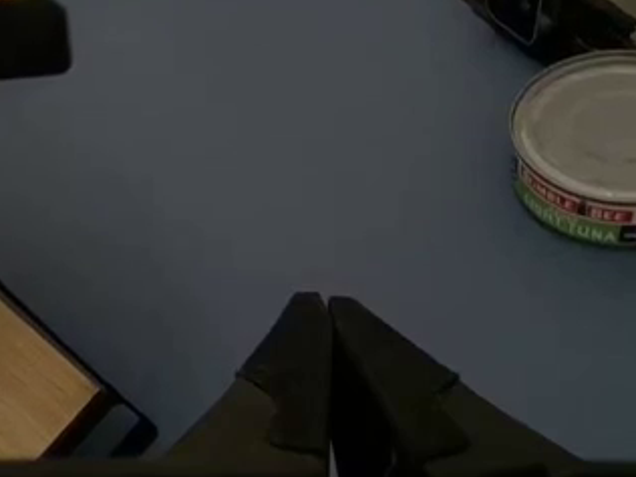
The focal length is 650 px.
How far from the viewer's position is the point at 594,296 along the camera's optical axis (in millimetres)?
275

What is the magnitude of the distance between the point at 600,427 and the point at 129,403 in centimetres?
18.1

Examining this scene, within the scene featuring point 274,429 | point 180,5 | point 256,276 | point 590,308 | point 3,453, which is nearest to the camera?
point 274,429

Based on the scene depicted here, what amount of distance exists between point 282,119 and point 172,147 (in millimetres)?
67

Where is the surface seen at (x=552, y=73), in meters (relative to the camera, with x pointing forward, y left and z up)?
(0.301, -0.106, 0.075)

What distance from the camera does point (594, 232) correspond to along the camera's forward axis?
27.8cm

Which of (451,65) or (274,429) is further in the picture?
(451,65)

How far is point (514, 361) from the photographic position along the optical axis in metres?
0.266

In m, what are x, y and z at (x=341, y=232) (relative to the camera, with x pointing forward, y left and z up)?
(0.319, -0.011, 0.003)

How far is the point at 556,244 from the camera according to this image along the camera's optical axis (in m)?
0.292

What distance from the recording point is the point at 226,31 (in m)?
0.436

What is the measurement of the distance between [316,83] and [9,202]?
0.198m

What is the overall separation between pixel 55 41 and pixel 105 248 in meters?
0.130

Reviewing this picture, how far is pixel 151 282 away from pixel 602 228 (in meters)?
0.207

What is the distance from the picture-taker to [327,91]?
0.380 metres

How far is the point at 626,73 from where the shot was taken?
294 millimetres

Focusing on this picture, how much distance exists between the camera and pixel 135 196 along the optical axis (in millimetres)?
361

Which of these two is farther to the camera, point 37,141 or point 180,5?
point 180,5

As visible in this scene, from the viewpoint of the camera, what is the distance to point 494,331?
0.275m

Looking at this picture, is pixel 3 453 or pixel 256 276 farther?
pixel 256 276

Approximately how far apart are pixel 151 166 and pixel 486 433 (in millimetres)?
335

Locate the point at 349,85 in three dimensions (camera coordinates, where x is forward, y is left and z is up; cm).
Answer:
(37.9, -1.8, 8.9)

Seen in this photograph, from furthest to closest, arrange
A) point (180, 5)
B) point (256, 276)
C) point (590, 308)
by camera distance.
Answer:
point (180, 5) → point (256, 276) → point (590, 308)
